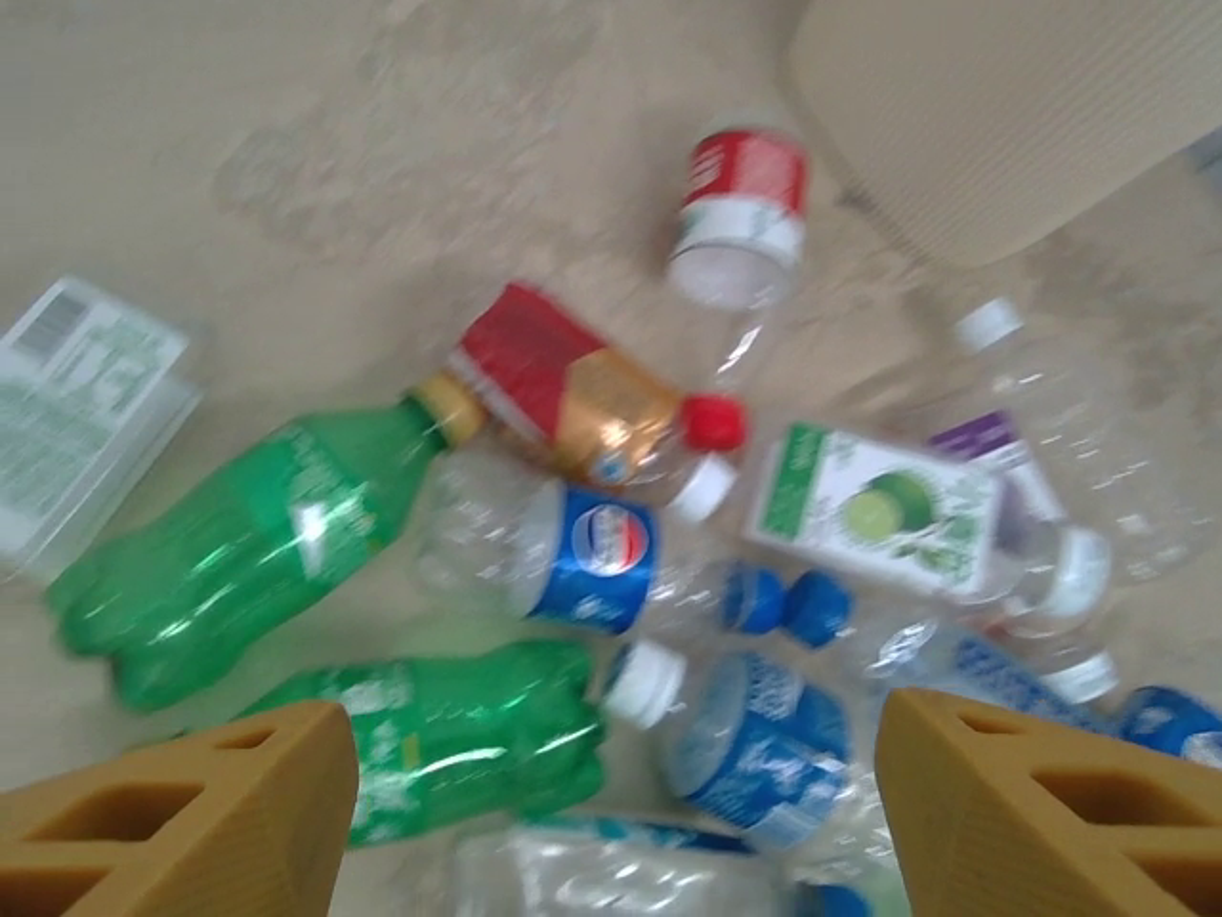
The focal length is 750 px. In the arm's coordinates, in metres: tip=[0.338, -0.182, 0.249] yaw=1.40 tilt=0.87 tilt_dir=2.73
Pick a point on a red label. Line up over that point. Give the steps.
Red label: at (749, 163)
Where the gripper would land: (465, 741)
Gap right in the picture ≈ 0.112 m
Gap up in the picture ≈ 0.259 m
Picture right, in the arm's axes = (cos(yaw), sin(yaw)) = (cos(1.40), sin(1.40)) = (0.170, 0.985)
Picture up, in the arm's axes = (-sin(yaw), cos(yaw)) = (-0.985, 0.170)
Move = gap right × picture right + gap up × picture up = 0.112 × (0.170, 0.985) + 0.259 × (-0.985, 0.170) = (-0.236, 0.154) m
New position = tip + move = (0.338, -0.182) + (-0.236, 0.154) = (0.102, -0.028) m
Length of the move = √((-0.236)² + 0.154²) = 0.282 m
Lined up already (within 0.02 m)? 0.282 ≥ 0.02, so no
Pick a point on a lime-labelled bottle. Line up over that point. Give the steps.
Lime-labelled bottle: at (167, 600)
Where the gripper would land: (465, 741)
Gap right in the picture ≈ -0.100 m
Gap up in the picture ≈ 0.041 m
Picture right, in the arm's axes = (cos(yaw), sin(yaw)) = (cos(1.40), sin(1.40)) = (0.170, 0.985)
Picture up, in the arm's axes = (-sin(yaw), cos(yaw)) = (-0.985, 0.170)
Move = gap right × picture right + gap up × picture up = -0.100 × (0.170, 0.985) + 0.041 × (-0.985, 0.170) = (-0.057, -0.092) m
New position = tip + move = (0.338, -0.182) + (-0.057, -0.092) = (0.281, -0.274) m
Length of the move = √((-0.057)² + (-0.092)²) = 0.108 m
Lined up already (within 0.02 m)? 0.108 ≥ 0.02, so no
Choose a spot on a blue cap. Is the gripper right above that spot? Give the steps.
Blue cap: at (816, 602)
Where the gripper would land: (465, 741)
Gap right in the picture ≈ 0.147 m
Gap up in the picture ≈ 0.058 m
Picture right, in the arm's axes = (cos(yaw), sin(yaw)) = (cos(1.40), sin(1.40)) = (0.170, 0.985)
Picture up, in the arm's axes = (-sin(yaw), cos(yaw)) = (-0.985, 0.170)
Move = gap right × picture right + gap up × picture up = 0.147 × (0.170, 0.985) + 0.058 × (-0.985, 0.170) = (-0.032, 0.155) m
New position = tip + move = (0.338, -0.182) + (-0.032, 0.155) = (0.306, -0.027) m
Length of the move = √((-0.032)² + 0.155²) = 0.158 m
Lined up (within 0.02 m)? 0.158 ≥ 0.02, so no
